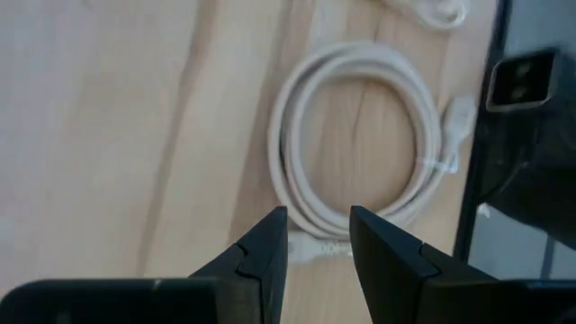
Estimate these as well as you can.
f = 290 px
Determine whether the spot at pixel <409, 266> or the spot at pixel <285, 89> is closer to the camera.
Answer: the spot at pixel <409, 266>
Determine whether the spot at pixel <405, 229> or the spot at pixel <184, 208> is closer to the camera.
Answer: the spot at pixel <184, 208>
Determine whether the spot at pixel <175, 249> or the spot at pixel <401, 97> is closer to the camera.
Answer: the spot at pixel <175, 249>
Find the distance between the spot at pixel <167, 202> and the camera.
Answer: 16.6cm
What's the as-the-crow-flies distance from the spot at pixel <175, 249> to the spot at pixel <405, 229>?
Answer: 16.3cm
